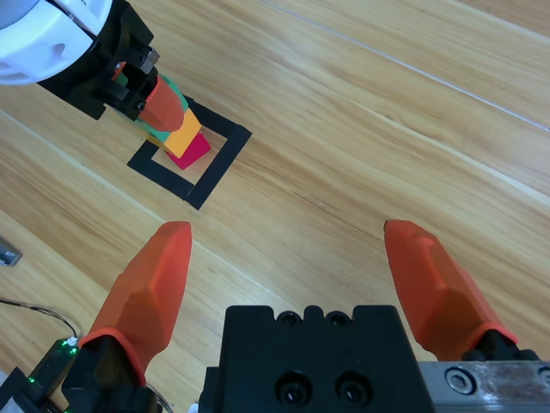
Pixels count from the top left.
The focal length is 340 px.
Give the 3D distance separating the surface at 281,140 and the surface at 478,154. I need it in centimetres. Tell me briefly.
The straight-line distance between the surface at 281,140 and the surface at 478,154 is 20.1 cm.
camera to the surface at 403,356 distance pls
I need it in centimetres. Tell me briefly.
The distance from the camera to the surface at 403,356 is 7.1 cm.
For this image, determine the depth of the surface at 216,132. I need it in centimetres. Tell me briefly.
The surface at 216,132 is at a depth of 37.3 cm.
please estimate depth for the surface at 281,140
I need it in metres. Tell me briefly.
Along the camera's viewing axis, the surface at 281,140 is 0.363 m out.
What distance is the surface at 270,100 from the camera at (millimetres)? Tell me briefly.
The camera sees the surface at 270,100 at a depth of 376 mm.
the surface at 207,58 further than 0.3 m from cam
yes
